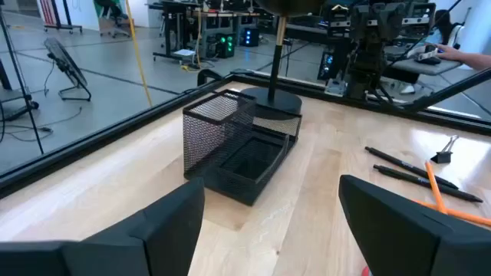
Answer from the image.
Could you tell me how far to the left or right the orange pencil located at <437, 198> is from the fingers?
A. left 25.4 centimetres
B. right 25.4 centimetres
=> B
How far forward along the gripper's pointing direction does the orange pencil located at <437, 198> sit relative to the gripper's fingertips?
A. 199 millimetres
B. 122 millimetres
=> A
